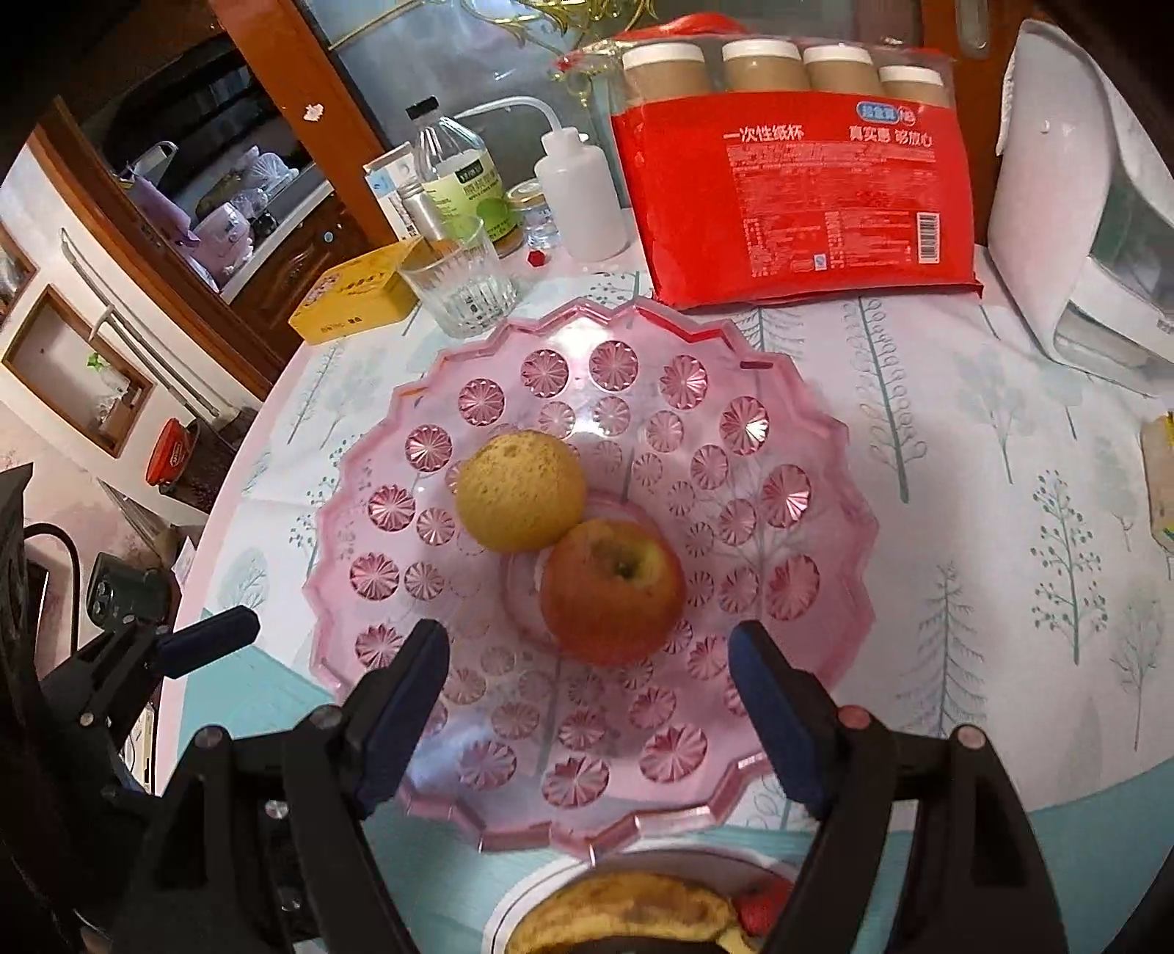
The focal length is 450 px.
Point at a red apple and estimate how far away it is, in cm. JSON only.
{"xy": [613, 581], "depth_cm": 18.0}
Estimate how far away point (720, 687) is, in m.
0.171
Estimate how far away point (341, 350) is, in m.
0.433
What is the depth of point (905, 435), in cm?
22.6
